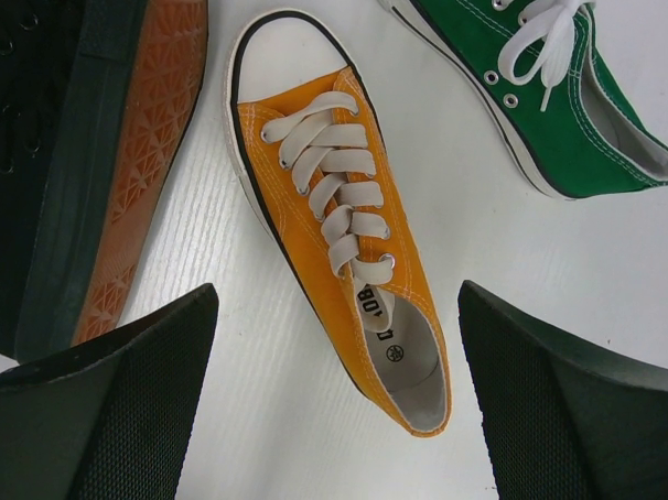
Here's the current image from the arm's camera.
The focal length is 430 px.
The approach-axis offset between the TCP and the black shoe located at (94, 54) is 3.2 inches.
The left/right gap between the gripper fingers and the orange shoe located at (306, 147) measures 0.6 inches to the left.
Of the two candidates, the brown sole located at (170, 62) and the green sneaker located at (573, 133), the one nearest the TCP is the brown sole.
